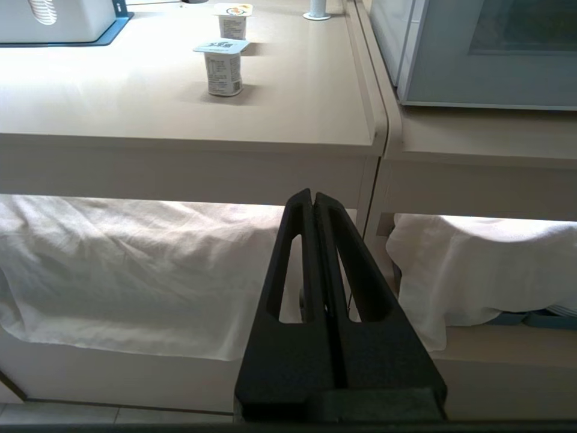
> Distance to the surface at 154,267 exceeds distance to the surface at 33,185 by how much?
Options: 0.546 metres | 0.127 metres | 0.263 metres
0.263 metres
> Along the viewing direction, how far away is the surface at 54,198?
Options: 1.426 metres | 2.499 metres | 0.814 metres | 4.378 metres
0.814 metres
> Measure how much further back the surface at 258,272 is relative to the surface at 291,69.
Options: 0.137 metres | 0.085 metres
0.137 metres
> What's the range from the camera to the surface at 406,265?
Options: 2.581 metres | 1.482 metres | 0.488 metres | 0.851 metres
0.851 metres
